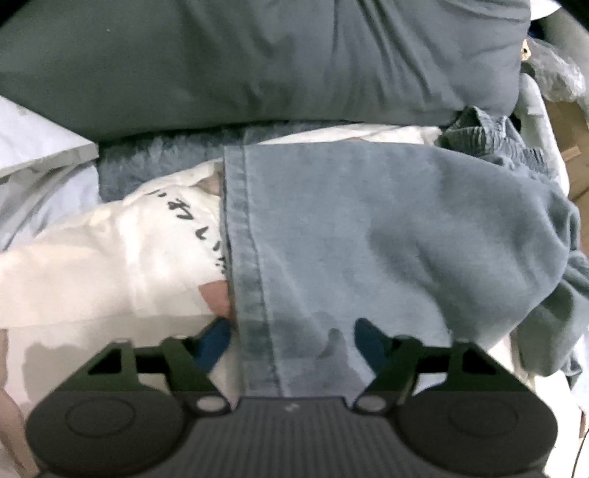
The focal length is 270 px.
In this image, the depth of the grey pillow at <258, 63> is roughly 149 millimetres.
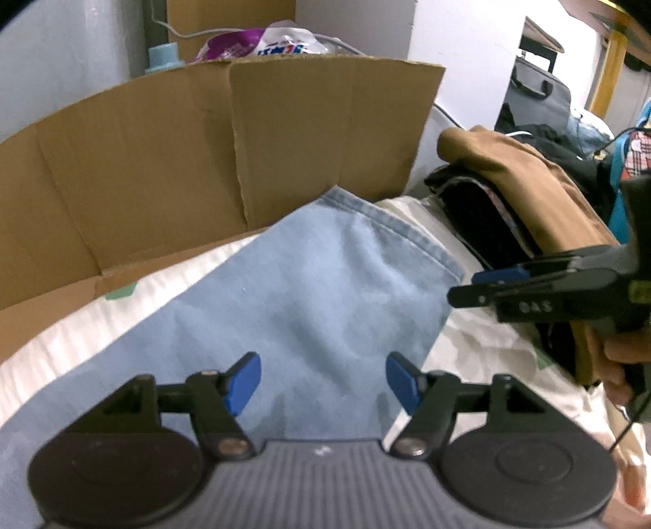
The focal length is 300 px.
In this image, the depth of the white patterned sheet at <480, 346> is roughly 230 millimetres.
